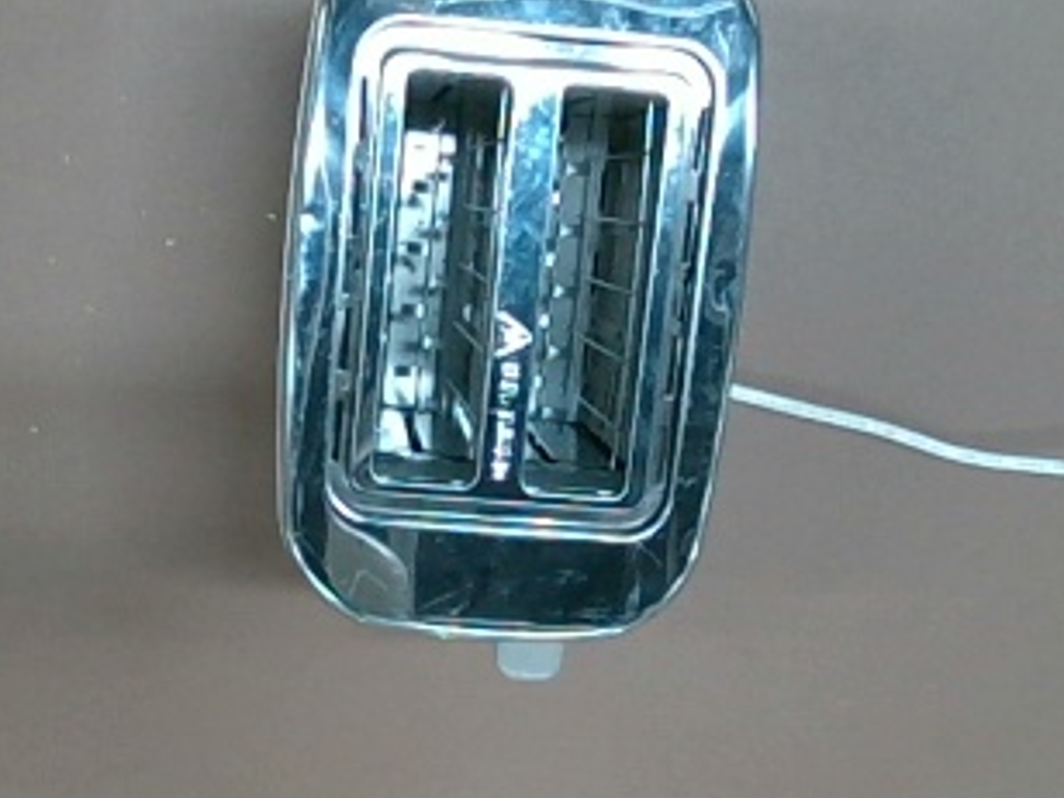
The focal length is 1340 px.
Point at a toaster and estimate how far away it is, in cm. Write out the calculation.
Location: (523, 364)
Edges: (293, 257), (741, 289)
Size in pixels = sqrt((741 - 293)**2 + (289 - 257)**2) = 449 px
Actual size ~ 15.2 cm
Distance from the camera = focal length * actual size / size in pixels = 1340 * 15.2 / 449 = 45.4 cm
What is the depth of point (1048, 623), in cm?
67.1
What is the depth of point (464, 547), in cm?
46.3
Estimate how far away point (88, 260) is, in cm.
62.1
